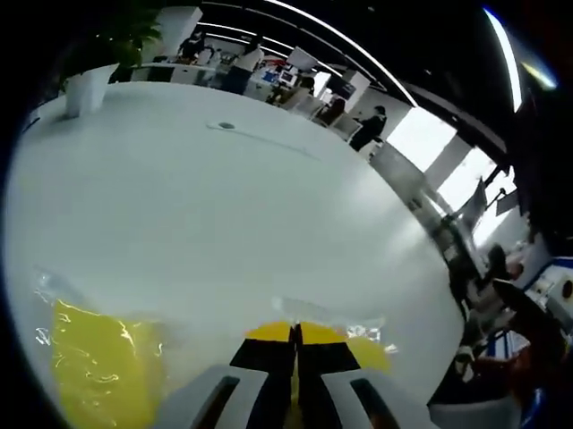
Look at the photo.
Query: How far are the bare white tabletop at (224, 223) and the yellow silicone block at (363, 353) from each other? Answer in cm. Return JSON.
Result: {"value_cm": 17.1}
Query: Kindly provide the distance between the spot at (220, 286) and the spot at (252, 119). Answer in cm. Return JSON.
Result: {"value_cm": 50.9}
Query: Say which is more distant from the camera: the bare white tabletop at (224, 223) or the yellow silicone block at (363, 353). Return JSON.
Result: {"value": "bare white tabletop"}
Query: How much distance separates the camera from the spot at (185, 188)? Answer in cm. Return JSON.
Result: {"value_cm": 18.8}
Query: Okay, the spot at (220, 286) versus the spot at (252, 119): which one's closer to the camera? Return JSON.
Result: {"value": "spot at (220, 286)"}
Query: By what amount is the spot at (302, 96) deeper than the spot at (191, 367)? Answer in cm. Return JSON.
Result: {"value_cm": 201.8}
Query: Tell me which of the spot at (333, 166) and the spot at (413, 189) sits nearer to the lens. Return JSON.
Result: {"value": "spot at (333, 166)"}
